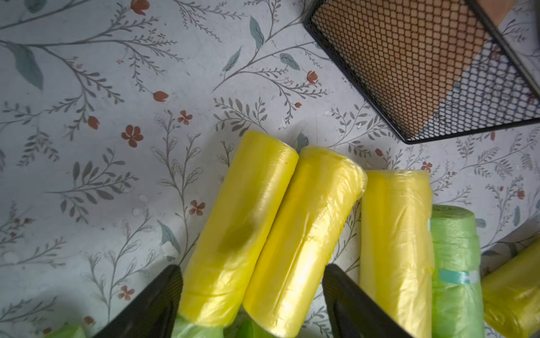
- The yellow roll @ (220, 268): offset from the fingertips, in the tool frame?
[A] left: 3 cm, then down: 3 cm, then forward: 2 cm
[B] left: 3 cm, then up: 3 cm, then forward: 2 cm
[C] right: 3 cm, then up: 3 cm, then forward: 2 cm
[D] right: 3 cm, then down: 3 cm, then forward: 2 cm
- [A] left: 3 cm, then down: 3 cm, then forward: 2 cm
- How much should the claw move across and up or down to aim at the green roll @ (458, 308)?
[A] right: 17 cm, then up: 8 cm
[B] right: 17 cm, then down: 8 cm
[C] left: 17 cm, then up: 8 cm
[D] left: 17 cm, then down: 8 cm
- [B] right: 17 cm, then down: 8 cm
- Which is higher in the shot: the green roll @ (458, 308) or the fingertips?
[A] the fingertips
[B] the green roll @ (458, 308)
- [A] the fingertips
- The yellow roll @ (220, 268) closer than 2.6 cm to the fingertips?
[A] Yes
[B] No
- [B] No
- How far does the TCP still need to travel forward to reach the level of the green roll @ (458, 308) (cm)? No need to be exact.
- 3 cm.
